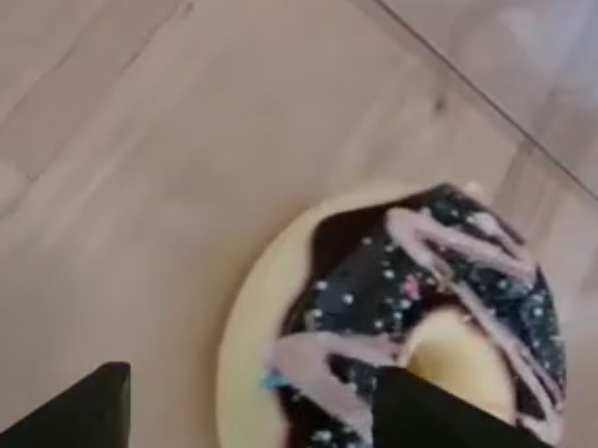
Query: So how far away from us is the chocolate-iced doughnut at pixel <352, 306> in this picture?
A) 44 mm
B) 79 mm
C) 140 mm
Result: C
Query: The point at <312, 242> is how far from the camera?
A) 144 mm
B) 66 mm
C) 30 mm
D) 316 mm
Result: A
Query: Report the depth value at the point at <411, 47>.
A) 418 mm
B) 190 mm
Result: B
